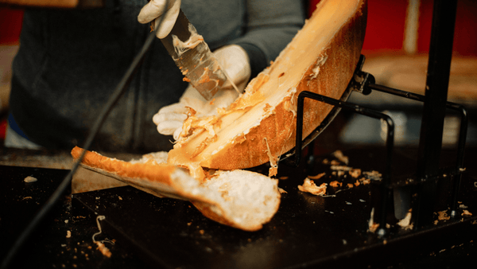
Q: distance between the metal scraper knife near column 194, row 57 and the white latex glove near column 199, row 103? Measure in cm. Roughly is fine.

14 centimeters

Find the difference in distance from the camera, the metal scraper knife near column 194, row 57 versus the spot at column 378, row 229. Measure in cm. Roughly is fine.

13 centimeters

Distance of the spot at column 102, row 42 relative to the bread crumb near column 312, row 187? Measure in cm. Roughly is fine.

50 centimeters

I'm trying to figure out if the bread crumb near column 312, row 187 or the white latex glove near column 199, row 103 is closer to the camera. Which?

The bread crumb

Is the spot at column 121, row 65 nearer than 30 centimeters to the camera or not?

No

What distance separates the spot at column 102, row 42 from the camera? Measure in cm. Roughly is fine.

83 centimeters

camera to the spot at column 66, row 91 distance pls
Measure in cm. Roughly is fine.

84 centimeters

